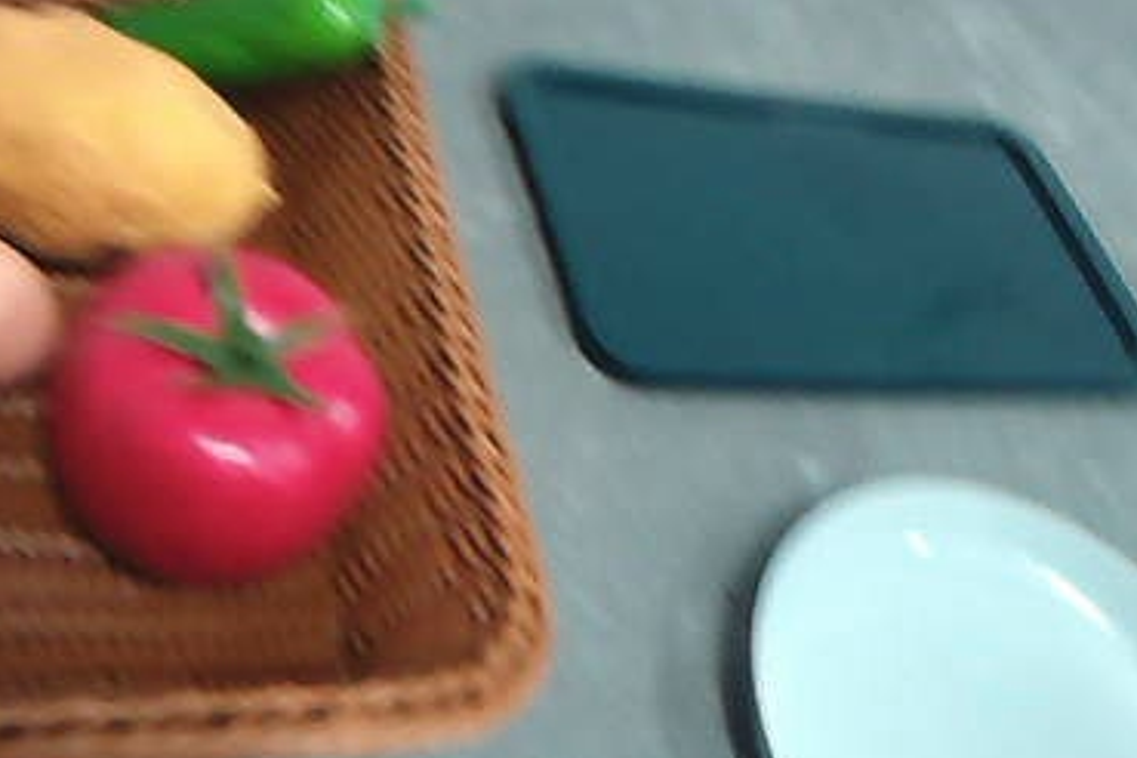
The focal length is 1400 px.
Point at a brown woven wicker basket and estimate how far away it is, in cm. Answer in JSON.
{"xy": [451, 553], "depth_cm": 34.7}
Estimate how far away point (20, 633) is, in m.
0.34
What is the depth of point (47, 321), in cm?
35.7
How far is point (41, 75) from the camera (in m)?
0.36
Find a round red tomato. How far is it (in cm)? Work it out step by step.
Pixel: (217, 411)
Endpoints: (69, 326), (354, 504)
Size in the image = sqrt((354 - 69)^2 + (504 - 326)^2) = 336 px
Physical size ≈ 7.7 cm
Distance = focal length * physical size / size in the image = 1400 * 7.7 / 336 = 32.1 cm
